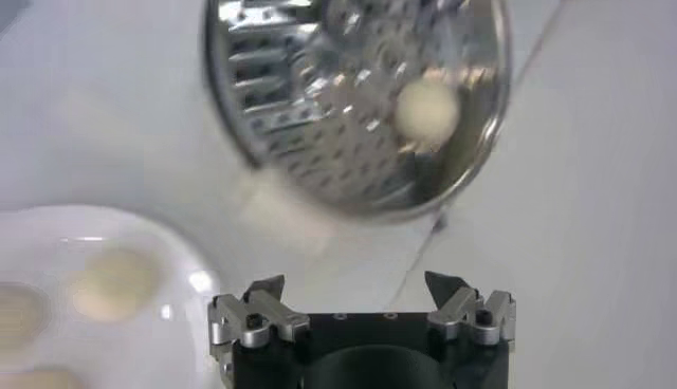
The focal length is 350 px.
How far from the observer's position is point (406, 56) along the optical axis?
15.11 inches

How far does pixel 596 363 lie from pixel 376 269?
45.2cm

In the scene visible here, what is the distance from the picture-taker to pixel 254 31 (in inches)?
12.12

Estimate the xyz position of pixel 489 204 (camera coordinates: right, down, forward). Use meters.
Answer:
(0.249, 0.010, 0.593)

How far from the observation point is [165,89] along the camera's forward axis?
0.406 m

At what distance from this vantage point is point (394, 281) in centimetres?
56.9

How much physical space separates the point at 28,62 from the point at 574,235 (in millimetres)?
789

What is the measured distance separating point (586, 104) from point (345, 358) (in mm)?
673

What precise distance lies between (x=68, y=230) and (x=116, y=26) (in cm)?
22.6

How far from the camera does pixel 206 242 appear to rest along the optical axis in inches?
17.30

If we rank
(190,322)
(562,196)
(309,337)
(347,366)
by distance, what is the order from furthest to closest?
(562,196) → (190,322) → (309,337) → (347,366)

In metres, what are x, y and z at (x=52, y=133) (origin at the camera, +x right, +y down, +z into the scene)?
(-0.303, -0.068, 0.363)

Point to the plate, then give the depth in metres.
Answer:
[158, 316], 0.415 metres

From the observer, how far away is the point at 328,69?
1.126ft

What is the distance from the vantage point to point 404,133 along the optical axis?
0.378 m

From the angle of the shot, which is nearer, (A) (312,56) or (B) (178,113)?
(A) (312,56)

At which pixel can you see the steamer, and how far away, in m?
(354,102), 0.361 m

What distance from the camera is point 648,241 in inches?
24.86

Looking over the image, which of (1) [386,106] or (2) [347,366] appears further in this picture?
(1) [386,106]
